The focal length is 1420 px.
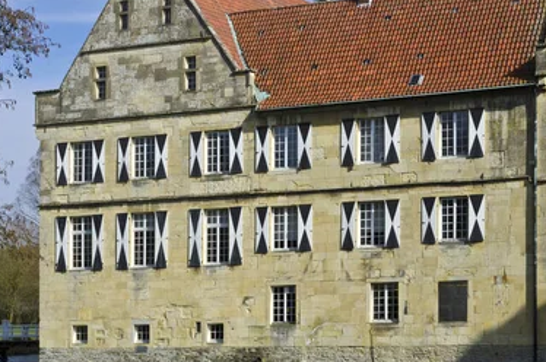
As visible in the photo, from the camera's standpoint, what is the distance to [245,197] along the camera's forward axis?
37.7 m

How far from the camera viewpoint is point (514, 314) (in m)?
33.9

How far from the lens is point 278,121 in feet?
123

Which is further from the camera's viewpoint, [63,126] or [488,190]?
[63,126]

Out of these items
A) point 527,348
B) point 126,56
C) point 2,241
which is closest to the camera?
point 2,241

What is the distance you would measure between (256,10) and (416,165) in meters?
7.86

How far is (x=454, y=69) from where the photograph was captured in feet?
116

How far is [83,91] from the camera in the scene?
4054cm

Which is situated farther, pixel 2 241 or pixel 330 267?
pixel 330 267

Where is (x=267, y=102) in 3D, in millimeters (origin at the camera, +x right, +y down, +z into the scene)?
(-135, -2067, 37449)

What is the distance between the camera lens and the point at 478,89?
3450 cm

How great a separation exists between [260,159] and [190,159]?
7.19 feet

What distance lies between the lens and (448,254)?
34864 millimetres

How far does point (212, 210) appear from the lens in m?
38.4

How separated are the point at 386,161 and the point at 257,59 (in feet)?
17.9

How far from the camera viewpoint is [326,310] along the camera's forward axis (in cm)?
3632

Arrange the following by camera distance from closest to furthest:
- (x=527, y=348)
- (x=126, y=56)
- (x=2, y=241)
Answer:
(x=2, y=241), (x=527, y=348), (x=126, y=56)

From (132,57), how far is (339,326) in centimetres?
977

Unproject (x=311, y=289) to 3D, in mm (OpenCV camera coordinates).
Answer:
(1000, 2810, 36634)

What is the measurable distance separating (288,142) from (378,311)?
16.9ft

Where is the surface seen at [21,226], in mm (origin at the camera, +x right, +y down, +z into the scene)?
(-1981, 361, 11189)

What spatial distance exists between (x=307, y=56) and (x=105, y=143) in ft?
20.8
